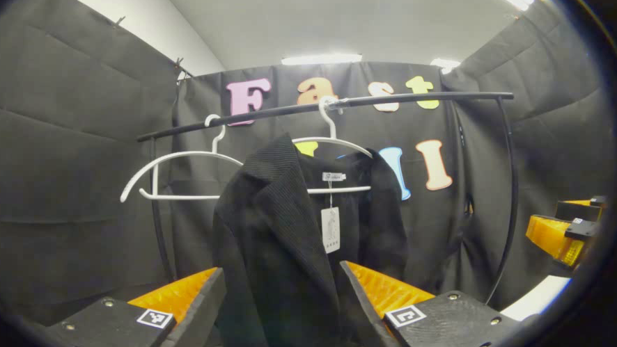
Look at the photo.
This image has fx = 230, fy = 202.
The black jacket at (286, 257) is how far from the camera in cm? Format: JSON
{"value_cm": 27.9}
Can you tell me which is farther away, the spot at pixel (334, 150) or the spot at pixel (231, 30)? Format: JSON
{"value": "spot at pixel (231, 30)"}
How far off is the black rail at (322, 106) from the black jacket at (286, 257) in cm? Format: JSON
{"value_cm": 30.6}
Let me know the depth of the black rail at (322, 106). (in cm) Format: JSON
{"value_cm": 40.6}
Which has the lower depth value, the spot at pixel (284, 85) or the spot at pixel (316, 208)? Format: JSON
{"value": "spot at pixel (316, 208)"}
